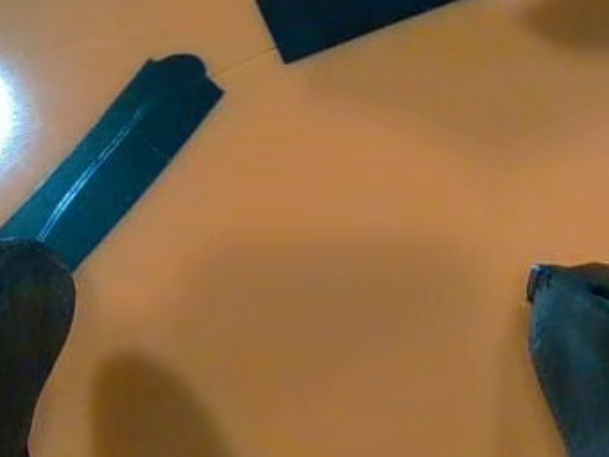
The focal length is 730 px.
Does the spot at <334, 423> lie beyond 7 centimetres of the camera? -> yes
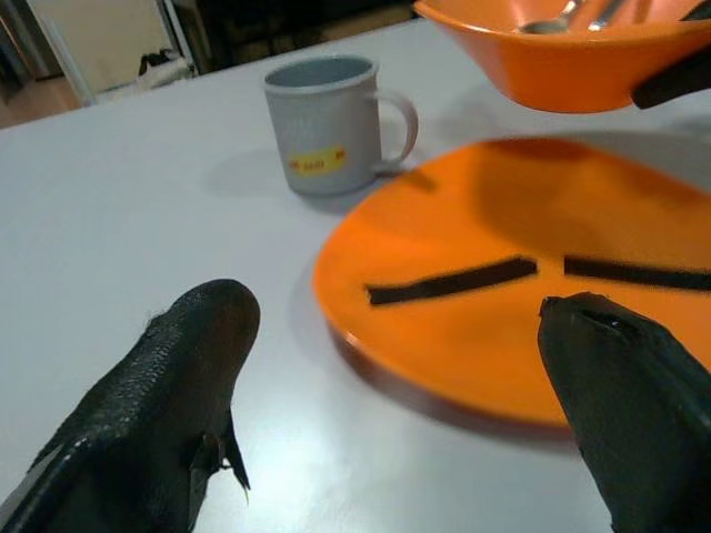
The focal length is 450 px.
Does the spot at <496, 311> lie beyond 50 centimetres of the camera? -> no
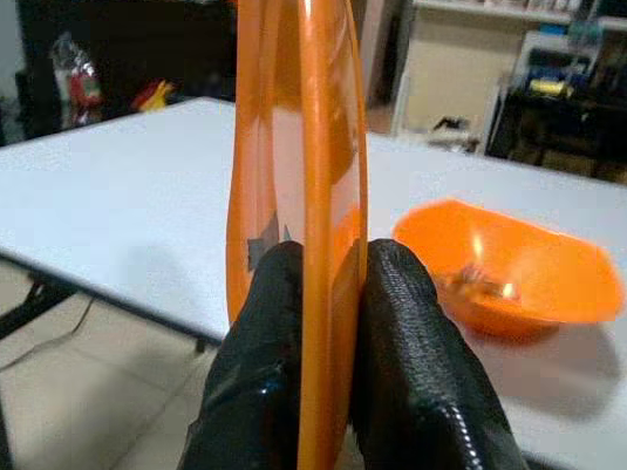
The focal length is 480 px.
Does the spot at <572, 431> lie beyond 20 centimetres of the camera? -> yes
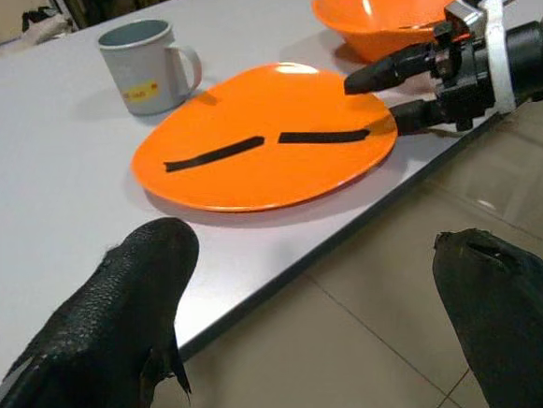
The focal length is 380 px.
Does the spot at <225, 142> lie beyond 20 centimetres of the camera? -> yes
